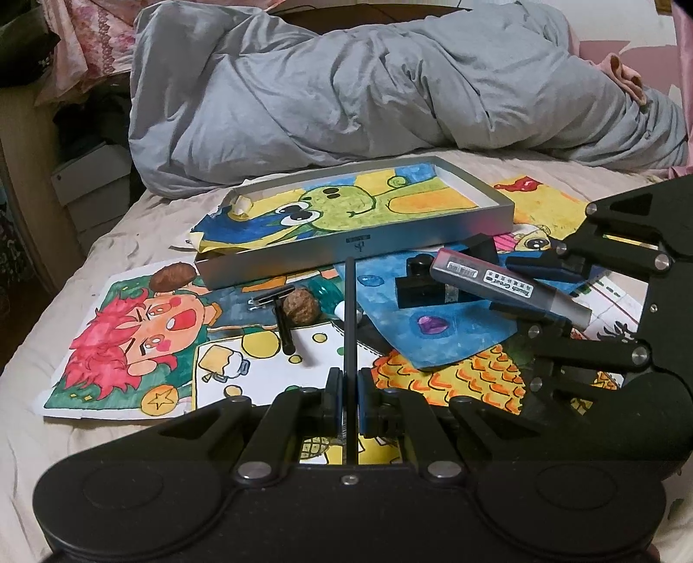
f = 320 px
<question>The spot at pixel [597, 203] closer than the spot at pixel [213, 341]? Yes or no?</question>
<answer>Yes.</answer>
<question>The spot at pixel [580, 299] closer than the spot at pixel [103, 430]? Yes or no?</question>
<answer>No.</answer>
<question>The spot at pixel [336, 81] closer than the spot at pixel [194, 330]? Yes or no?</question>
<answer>No.</answer>
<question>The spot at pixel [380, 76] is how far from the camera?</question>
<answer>0.55 m.</answer>
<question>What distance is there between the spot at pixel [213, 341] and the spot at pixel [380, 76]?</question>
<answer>0.60 m.</answer>
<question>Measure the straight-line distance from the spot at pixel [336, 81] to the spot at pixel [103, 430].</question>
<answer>0.70 m.</answer>
